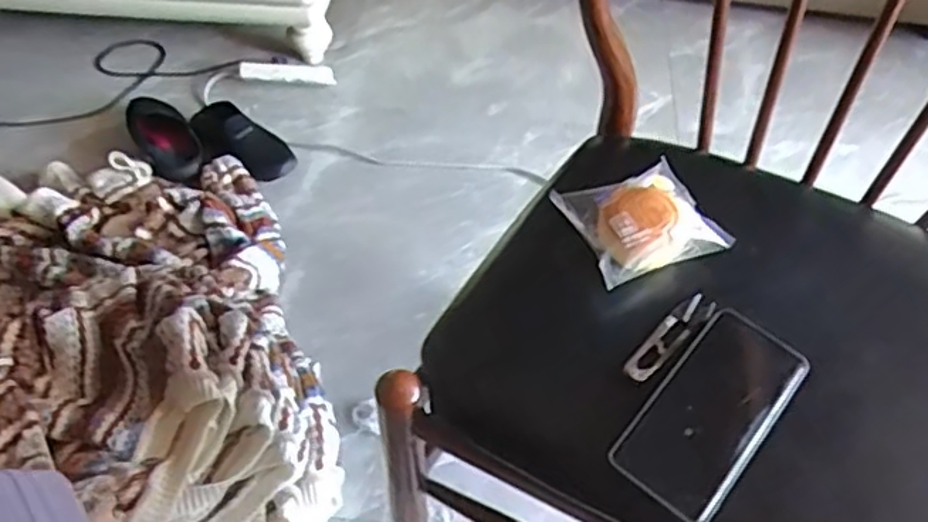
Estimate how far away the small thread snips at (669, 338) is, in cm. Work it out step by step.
Endpoints: (629, 378), (711, 301)
Physical size ≈ 8.7 cm
Apparent size = √((711 - 629)² + (378 - 301)²) = 112 px
Focal length ≈ 790 px
Distance = focal length · physical size / apparent size = 790 · 8.7 / 112 = 61.4 cm
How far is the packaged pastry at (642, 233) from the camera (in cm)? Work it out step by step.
Endpoints: (603, 283), (734, 237)
Physical size ≈ 11.6 cm
Apparent size = √((734 - 603)² + (283 - 237)²) = 139 px
Distance = focal length · physical size / apparent size = 790 · 11.6 / 139 = 65.9 cm
